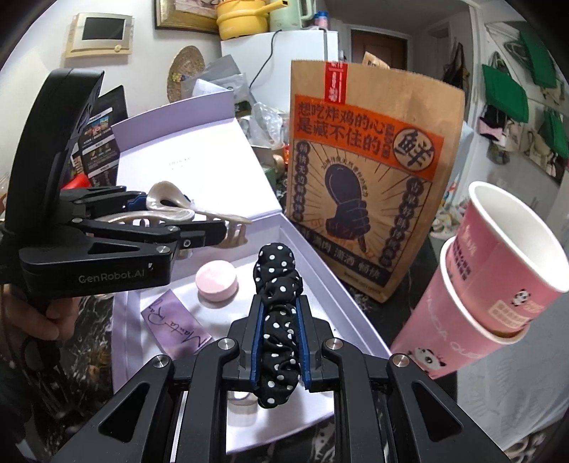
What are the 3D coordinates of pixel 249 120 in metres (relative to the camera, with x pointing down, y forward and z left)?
(-0.236, 0.372, 0.060)

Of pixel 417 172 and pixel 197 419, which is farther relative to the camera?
pixel 417 172

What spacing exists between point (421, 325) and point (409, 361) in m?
0.080

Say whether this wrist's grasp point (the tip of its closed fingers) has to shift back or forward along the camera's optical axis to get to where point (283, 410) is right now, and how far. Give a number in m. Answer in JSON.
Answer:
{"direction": "forward", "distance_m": 0.023}

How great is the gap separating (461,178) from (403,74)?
1.857 metres

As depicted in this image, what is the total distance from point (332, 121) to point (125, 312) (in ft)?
0.941

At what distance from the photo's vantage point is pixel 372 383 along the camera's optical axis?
6.2cm

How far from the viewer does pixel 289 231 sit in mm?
262

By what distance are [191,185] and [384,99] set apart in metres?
0.249

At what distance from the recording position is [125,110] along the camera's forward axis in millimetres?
258

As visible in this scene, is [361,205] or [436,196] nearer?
[436,196]

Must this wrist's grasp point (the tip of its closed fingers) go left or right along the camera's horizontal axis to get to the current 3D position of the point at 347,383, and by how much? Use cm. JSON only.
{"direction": "right", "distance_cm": 2.0}

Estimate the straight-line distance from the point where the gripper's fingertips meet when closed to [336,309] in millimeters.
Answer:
94

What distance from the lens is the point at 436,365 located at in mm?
108

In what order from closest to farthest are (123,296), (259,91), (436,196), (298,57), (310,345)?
(310,345), (436,196), (123,296), (298,57), (259,91)

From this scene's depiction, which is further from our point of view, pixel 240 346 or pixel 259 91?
pixel 259 91

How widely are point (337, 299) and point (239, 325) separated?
0.128 meters

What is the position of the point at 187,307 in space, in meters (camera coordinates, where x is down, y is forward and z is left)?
(0.077, 0.238, 0.111)

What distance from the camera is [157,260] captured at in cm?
9.1

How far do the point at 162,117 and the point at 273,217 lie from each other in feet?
0.859

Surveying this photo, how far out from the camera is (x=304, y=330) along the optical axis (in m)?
0.089

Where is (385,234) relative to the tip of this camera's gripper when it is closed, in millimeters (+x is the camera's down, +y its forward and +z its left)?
(-45, 58, -96)

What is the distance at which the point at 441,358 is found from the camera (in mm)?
102

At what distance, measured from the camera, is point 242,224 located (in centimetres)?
17.4

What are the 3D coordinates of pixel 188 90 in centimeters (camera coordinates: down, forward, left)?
(-42.9, 46.6, 25.8)

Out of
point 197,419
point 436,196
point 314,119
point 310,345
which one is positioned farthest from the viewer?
point 314,119

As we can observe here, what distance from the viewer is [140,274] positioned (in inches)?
3.42
